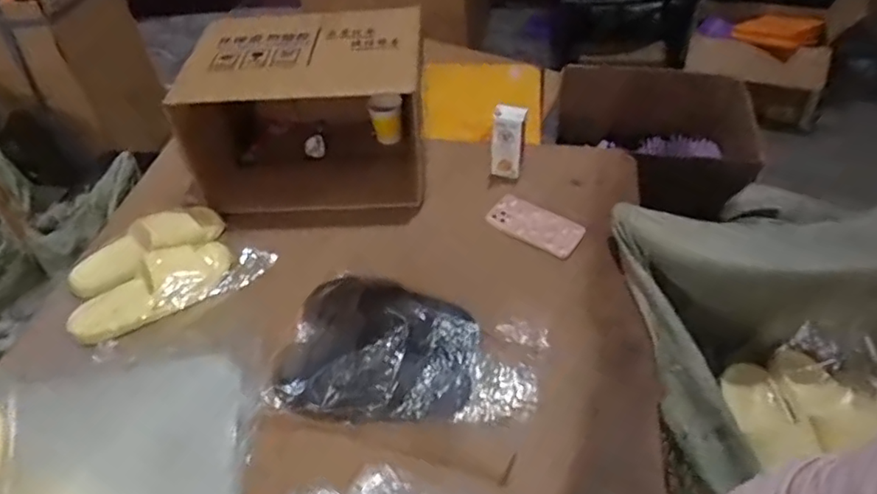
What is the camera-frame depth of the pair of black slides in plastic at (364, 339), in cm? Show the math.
Opposite edges: (281, 351), (478, 351)
True span across the view ≈ 26.8 cm
Span in pixels = 478 − 281 = 197 px
Focal length ≈ 590 px
Distance from the camera = focal length × true span ÷ span in pixels = 590 × 26.8 ÷ 197 = 80.3 cm
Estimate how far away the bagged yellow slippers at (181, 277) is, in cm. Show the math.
Opposite edges: (71, 335), (273, 253)
True span across the view ≈ 35.8 cm
Span in pixels = √((273 − 71)² + (335 − 253)²) = 218 px
Distance from the camera = focal length × true span ÷ span in pixels = 590 × 35.8 ÷ 218 = 96.9 cm
